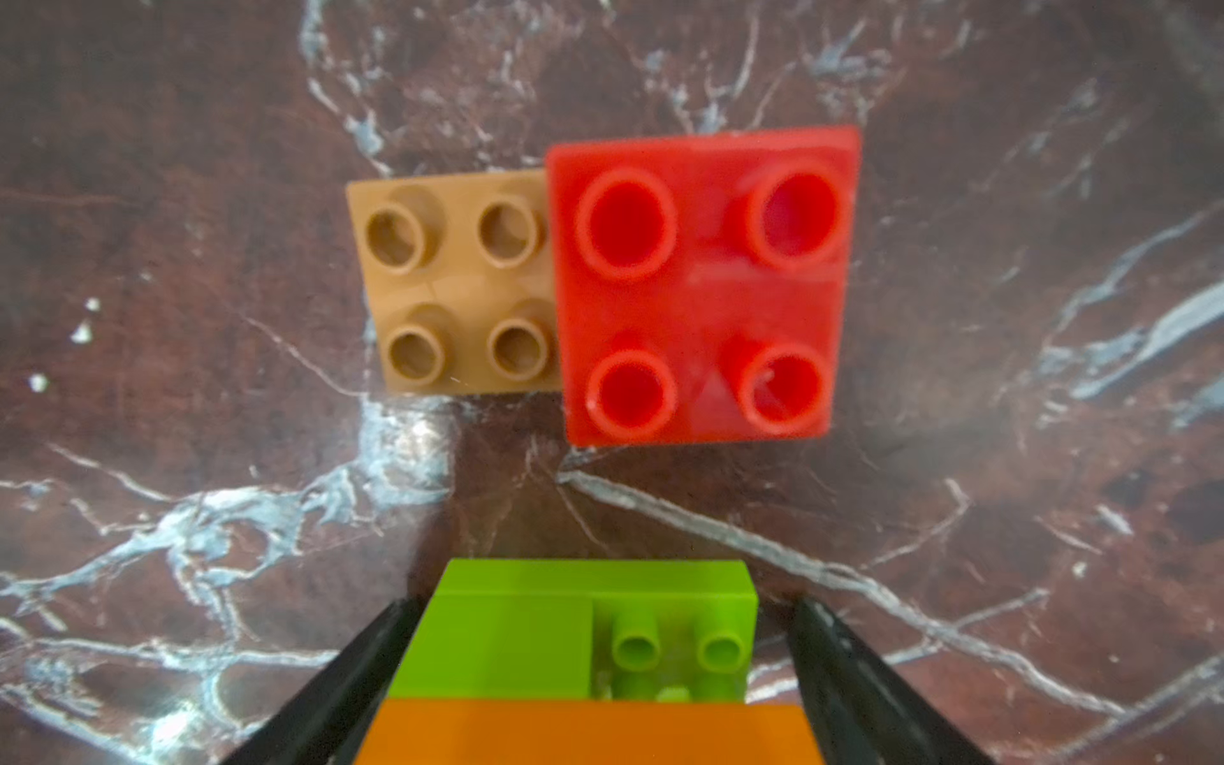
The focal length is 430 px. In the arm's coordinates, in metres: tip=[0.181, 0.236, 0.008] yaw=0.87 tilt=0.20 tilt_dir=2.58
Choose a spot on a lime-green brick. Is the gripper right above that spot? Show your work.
Lime-green brick: pixel (516, 637)
Going straight down, the gripper lands at: (604, 621)
Gap right in the image ≈ -0.015 m
Gap up in the image ≈ 0.011 m (as if seen from straight overhead; perspective puts the point's pixel below the landing spot)
Image right, in the arm's axes = (cos(yaw), sin(yaw)) = (cos(0.87), sin(0.87)) = (0.645, 0.764)
Image up, in the arm's axes = (-sin(yaw), cos(yaw)) = (-0.764, 0.645)
Move = gap right * image right + gap up * image up = -0.015 * (0.645, 0.764) + 0.011 * (-0.764, 0.645) = (-0.018, -0.004) m
Target = tip + move = (0.181, 0.236) + (-0.018, -0.004) = (0.163, 0.232) m
Distance to move = sqrt((-0.018)^2 + (-0.004)^2) = 0.018 m
Lined up (within 0.02 m)? 0.018 < 0.02, so yes
